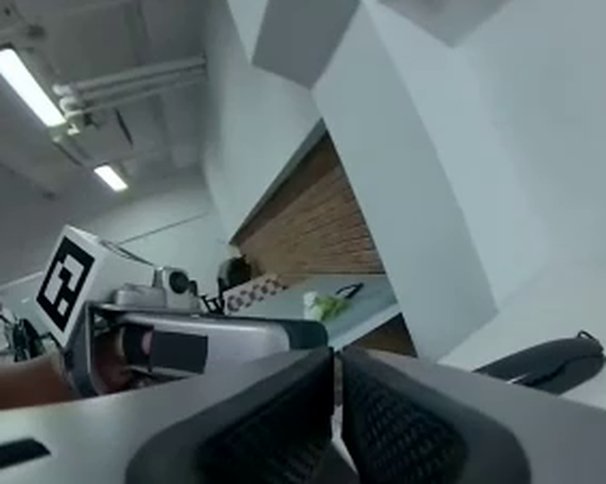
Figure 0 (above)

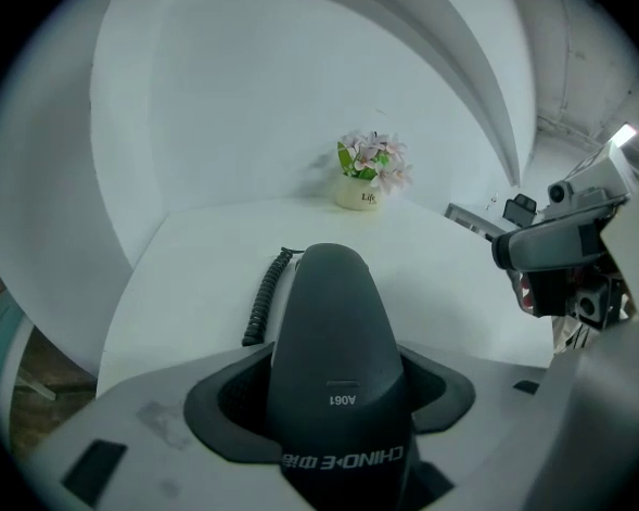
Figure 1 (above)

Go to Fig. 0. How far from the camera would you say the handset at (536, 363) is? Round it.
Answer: 0.3 meters
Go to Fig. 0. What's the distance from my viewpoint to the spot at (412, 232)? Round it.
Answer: 0.8 meters
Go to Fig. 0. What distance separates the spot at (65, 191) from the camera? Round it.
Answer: 4.7 meters
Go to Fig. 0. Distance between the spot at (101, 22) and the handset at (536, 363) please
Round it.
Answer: 3.1 meters
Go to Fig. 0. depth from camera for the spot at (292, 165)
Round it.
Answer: 1.7 meters
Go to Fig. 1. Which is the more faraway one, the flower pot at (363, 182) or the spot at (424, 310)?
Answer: the flower pot at (363, 182)
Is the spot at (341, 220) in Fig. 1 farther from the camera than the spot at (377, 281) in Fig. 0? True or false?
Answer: false
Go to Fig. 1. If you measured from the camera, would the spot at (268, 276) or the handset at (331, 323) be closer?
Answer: the handset at (331, 323)
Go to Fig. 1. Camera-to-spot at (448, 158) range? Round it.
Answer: 0.6 meters
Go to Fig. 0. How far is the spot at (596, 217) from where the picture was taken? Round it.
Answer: 0.5 meters
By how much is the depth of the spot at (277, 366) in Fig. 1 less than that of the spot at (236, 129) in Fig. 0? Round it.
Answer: 2.2 meters
